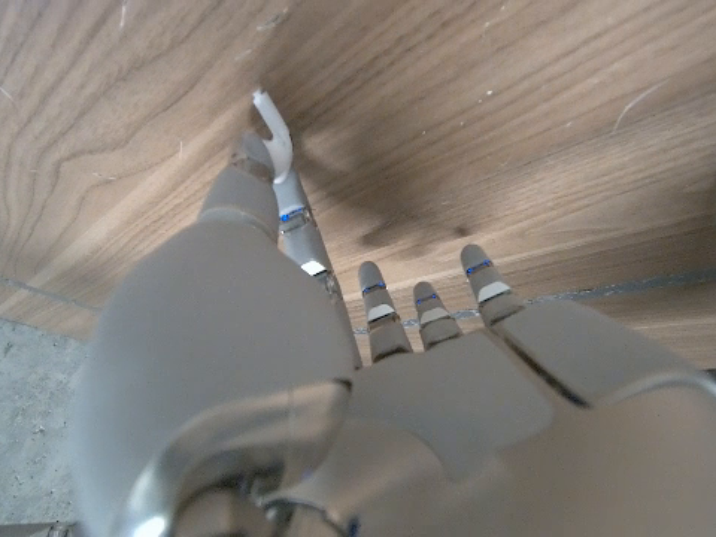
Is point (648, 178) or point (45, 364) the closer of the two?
point (648, 178)

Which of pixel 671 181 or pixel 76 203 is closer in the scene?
pixel 671 181

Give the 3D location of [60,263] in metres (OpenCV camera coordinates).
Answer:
(-0.277, -0.004, 0.305)

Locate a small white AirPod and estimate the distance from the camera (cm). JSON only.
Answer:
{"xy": [270, 123], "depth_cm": 14.7}

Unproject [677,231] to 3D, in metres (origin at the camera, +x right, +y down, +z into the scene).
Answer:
(0.180, -0.019, 0.190)

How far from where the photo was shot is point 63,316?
17.92 inches

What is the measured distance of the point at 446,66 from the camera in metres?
0.125

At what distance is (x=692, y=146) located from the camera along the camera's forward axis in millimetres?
144

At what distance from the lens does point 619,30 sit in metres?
0.111

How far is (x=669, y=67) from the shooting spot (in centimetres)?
11.9

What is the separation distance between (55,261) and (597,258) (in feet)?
1.453

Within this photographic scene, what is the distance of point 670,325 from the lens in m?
0.296

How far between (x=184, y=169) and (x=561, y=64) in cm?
18.1

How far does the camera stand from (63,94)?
15.0 centimetres

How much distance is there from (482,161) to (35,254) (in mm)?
374

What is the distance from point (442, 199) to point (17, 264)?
0.400 meters

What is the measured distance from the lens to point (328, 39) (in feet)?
0.397

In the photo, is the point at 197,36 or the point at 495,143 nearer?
the point at 197,36
